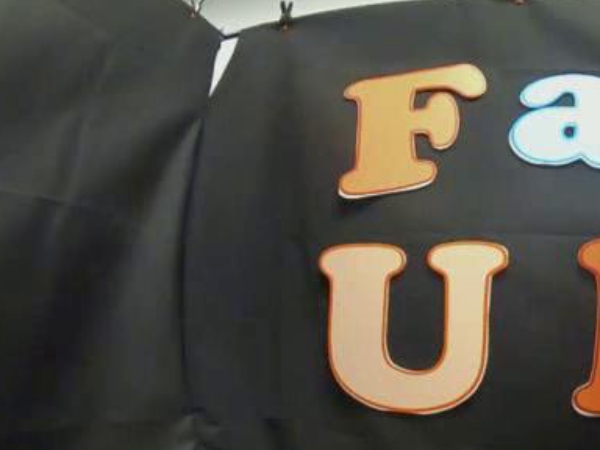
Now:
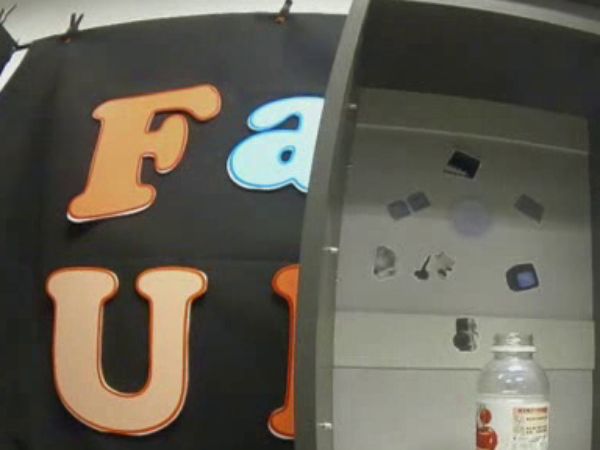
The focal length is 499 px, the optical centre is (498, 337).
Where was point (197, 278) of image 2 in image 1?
[498, 253]
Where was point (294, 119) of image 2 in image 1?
[568, 96]
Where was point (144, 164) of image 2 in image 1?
[417, 141]
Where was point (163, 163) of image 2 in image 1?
[438, 139]
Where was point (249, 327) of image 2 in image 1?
[553, 301]
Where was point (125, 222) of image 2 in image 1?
[406, 198]
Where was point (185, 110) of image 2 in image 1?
[449, 88]
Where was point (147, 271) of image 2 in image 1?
[440, 246]
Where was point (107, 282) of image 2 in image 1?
[393, 257]
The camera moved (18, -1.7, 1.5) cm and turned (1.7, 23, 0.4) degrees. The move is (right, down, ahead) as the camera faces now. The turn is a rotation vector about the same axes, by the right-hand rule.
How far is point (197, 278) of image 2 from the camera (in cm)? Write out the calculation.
Match in image 1: (498, 253)
Lens distortion: too large to triangulate
Depth ≈ 69.9 cm
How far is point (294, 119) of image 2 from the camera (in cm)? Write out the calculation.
Match in image 1: (568, 96)
Lens distortion: too large to triangulate
Depth ≈ 79.4 cm
